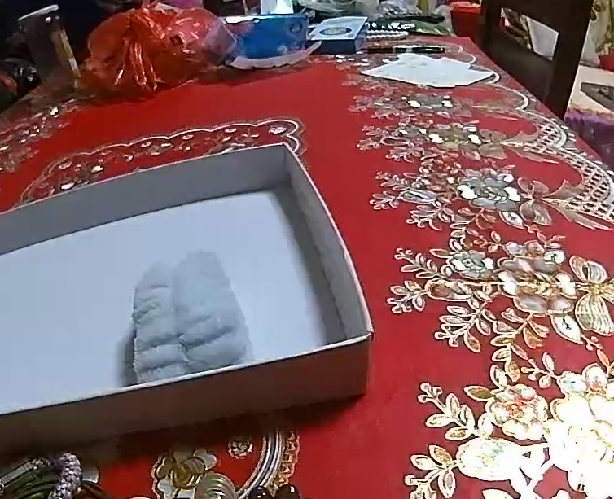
Q1. what is distance of the pale blue fluffy scrunchie near (185, 318) to the camera
Use a full sentence.
A1. The camera sees the pale blue fluffy scrunchie near (185, 318) at a depth of 202 mm.

Q2. How far is the surface at (99, 282) from where the picture was taken? Use a full sentence.
A2. The camera is separated from the surface at (99, 282) by 296 mm.

Q3. Give me the depth of the red plastic bag near (149, 37). Use a full sentence.
A3. The camera is separated from the red plastic bag near (149, 37) by 672 mm.

Q4. Need depth of the surface at (388, 24) from the camera. Use a full sentence.
A4. The depth of the surface at (388, 24) is 904 mm.

Q5. Farther one, the surface at (351, 216) or the surface at (111, 137)? Use a full sentence.
A5. Depth comparison of the surface at (351, 216) and the surface at (111, 137): the farther is the surface at (111, 137).

Q6. For this photo, is the surface at (378, 200) or the surface at (563, 310) closer to the camera? Use a full sentence.
A6. From the camera's viewpoint, the closer of the surface at (378, 200) and the surface at (563, 310) is the surface at (563, 310).

Q7. Tell me the distance between the camera and the surface at (357, 373). Use a full sentence.
A7. The surface at (357, 373) lies at roughly 199 mm from the camera.

